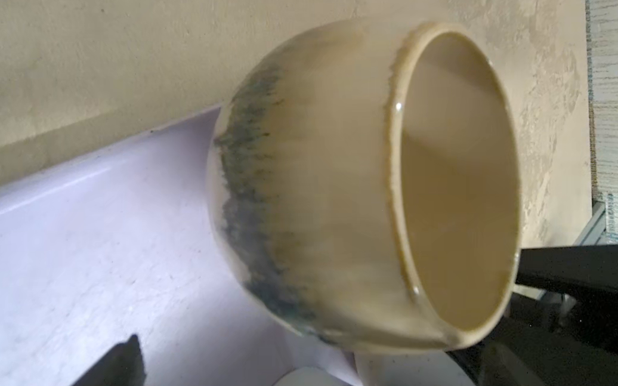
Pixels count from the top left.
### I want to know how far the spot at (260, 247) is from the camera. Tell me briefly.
It's roughly 10.7 cm from the lens.

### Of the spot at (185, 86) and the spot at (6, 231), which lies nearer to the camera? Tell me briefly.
The spot at (6, 231) sits closer.

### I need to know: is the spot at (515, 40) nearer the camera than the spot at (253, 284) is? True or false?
False

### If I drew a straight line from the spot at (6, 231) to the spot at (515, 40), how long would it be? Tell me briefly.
My estimate is 42.3 cm.

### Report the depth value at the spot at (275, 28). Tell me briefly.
That's 20.4 cm.

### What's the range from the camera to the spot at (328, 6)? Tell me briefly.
About 22.5 cm.

